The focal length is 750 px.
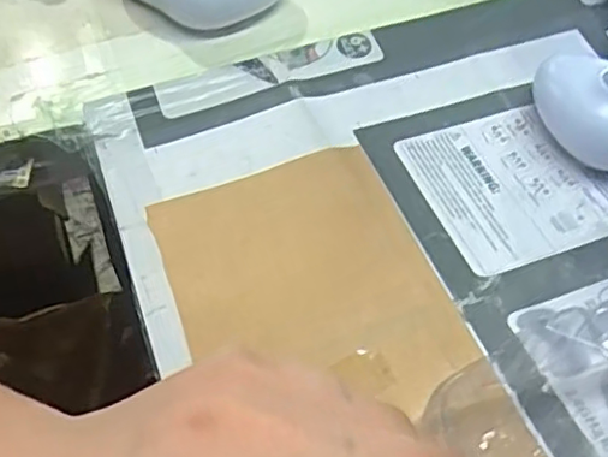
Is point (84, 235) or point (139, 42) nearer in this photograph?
point (139, 42)

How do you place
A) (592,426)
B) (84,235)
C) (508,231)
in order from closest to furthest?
1. (592,426)
2. (508,231)
3. (84,235)

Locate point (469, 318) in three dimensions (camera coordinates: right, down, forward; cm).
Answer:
(7.0, 3.8, 32.4)

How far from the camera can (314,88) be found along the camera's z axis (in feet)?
1.335

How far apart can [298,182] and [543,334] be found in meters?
0.134

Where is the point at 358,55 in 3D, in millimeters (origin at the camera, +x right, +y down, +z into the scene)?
(31, -98, 423)

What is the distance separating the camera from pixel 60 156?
398mm

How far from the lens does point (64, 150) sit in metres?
0.392

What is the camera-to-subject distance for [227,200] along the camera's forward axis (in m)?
0.369

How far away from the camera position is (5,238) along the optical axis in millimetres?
1193

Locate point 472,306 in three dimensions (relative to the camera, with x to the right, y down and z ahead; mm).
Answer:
(72, 33, 326)

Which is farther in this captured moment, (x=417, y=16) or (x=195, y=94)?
(x=417, y=16)

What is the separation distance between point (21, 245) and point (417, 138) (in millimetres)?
981

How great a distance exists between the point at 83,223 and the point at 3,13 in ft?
3.188

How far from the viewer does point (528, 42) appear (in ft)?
1.407

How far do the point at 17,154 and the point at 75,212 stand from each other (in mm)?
1076

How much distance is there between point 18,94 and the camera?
40.7cm

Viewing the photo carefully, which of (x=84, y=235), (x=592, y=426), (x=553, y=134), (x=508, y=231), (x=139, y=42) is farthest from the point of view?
(x=84, y=235)

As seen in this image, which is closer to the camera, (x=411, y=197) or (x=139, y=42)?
(x=411, y=197)

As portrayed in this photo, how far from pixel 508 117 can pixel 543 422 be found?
0.574 ft

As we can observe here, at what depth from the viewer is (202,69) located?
0.416 meters

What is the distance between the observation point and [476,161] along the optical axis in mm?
383

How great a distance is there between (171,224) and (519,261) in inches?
6.42
